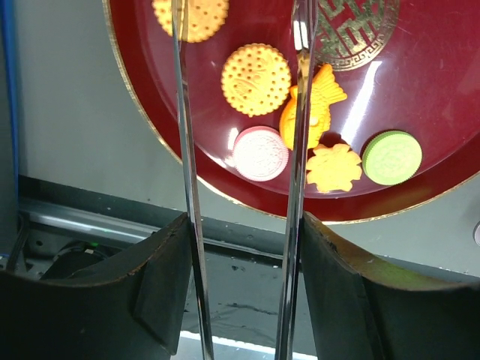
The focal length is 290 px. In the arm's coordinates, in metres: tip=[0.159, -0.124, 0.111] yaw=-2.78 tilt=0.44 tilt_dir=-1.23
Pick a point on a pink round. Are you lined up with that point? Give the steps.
Pink round: pixel (260, 151)
Where the gripper would land: (245, 156)
Offset right in the picture ~ 0.012 m
Offset up in the picture ~ 0.004 m
Picture right, in the arm's axes = (cos(yaw), sin(yaw)) = (cos(-2.78), sin(-2.78)) = (-0.935, -0.354)
Picture up, in the arm's axes = (-sin(yaw), cos(yaw)) = (0.354, -0.935)
Move = offset right * picture right + offset up * picture up = 0.012 * (-0.935, -0.354) + 0.004 * (0.354, -0.935) = (-0.010, -0.008) m
Target = tip + move = (0.159, -0.124) + (-0.010, -0.008) = (0.149, -0.132) m
Distance to move = sqrt((-0.010)**2 + (-0.008)**2) = 0.013 m
Lined up (within 0.02 m)? 0.013 < 0.02, so yes
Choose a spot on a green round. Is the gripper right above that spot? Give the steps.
Green round: pixel (392, 155)
Where the gripper would land: (245, 156)
Offset right in the picture ~ 0.114 m
Offset up in the picture ~ 0.002 m
Picture right, in the arm's axes = (cos(yaw), sin(yaw)) = (cos(-2.78), sin(-2.78)) = (-0.935, -0.354)
Picture up, in the arm's axes = (-sin(yaw), cos(yaw)) = (0.354, -0.935)
Move = offset right * picture right + offset up * picture up = 0.114 * (-0.935, -0.354) + 0.002 * (0.354, -0.935) = (-0.106, -0.042) m
Target = tip + move = (0.159, -0.124) + (-0.106, -0.042) = (0.053, -0.166) m
Distance to move = sqrt((-0.106)**2 + (-0.042)**2) = 0.114 m
Lined up (within 0.02 m)? 0.114 >= 0.02, so no
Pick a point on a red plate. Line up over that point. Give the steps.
Red plate: pixel (406, 56)
Where the gripper would land: (245, 156)
Offset right in the picture ~ 0.113 m
Offset up in the picture ~ 0.073 m
Picture right, in the arm's axes = (cos(yaw), sin(yaw)) = (cos(-2.78), sin(-2.78)) = (-0.935, -0.354)
Picture up, in the arm's axes = (-sin(yaw), cos(yaw)) = (0.354, -0.935)
Move = offset right * picture right + offset up * picture up = 0.113 * (-0.935, -0.354) + 0.073 * (0.354, -0.935) = (-0.080, -0.108) m
Target = tip + move = (0.159, -0.124) + (-0.080, -0.108) = (0.079, -0.232) m
Distance to move = sqrt((-0.080)**2 + (-0.108)**2) = 0.134 m
Lined up before moving (within 0.02 m)? 0.134 >= 0.02, so no
